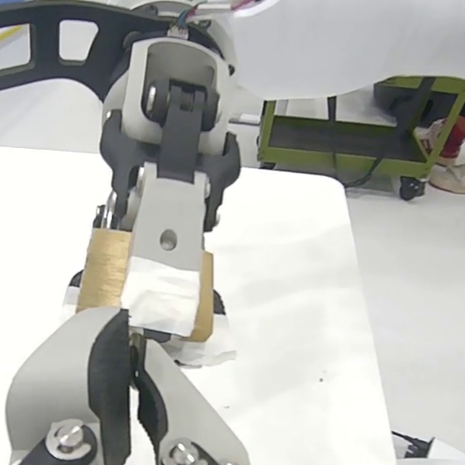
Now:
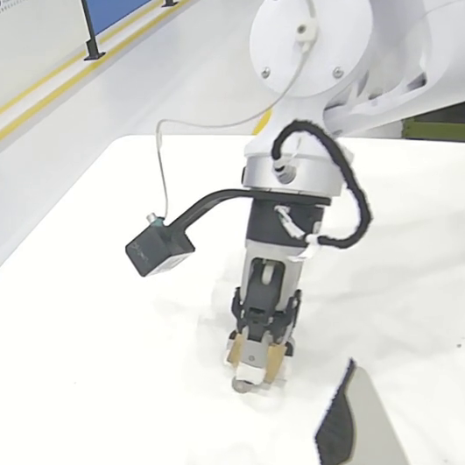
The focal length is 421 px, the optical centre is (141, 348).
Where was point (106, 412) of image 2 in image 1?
out of view
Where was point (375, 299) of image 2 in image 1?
[243, 331]
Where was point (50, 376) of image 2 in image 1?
out of view
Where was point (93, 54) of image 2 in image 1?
out of view
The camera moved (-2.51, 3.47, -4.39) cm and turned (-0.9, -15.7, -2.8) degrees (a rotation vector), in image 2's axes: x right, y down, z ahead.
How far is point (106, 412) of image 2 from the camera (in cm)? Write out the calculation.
In image 1: out of view, so can't triangulate
Depth by eye ≈ 39.3 cm
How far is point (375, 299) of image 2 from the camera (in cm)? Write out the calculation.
In image 1: (243, 331)
Lens distortion: too large to triangulate
Depth by eye ≈ 42.0 cm
